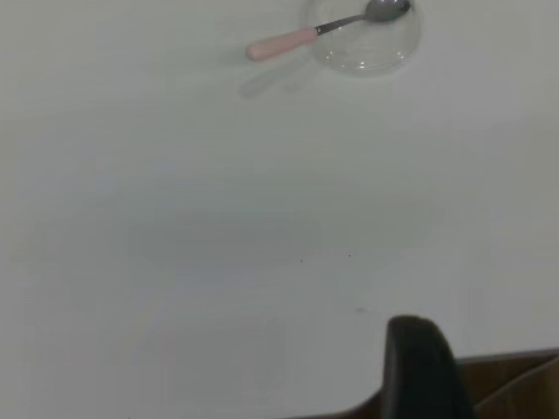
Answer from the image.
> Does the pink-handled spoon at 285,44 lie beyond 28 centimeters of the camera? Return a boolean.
true
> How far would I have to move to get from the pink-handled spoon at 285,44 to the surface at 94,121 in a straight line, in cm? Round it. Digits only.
15
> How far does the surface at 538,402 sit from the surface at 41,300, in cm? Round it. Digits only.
102
